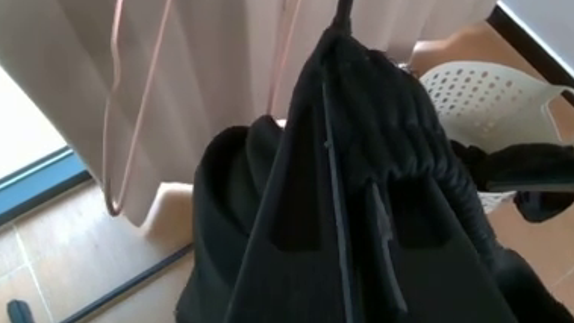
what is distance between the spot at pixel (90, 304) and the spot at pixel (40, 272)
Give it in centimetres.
about 16.4 centimetres
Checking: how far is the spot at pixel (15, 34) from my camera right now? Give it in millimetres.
about 671 millimetres
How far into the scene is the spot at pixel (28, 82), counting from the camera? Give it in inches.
about 29.3 inches
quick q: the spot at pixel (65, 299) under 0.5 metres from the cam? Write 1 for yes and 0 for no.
0
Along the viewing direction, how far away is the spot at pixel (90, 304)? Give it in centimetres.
about 129.8 centimetres
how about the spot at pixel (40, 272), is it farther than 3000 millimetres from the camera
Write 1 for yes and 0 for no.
0
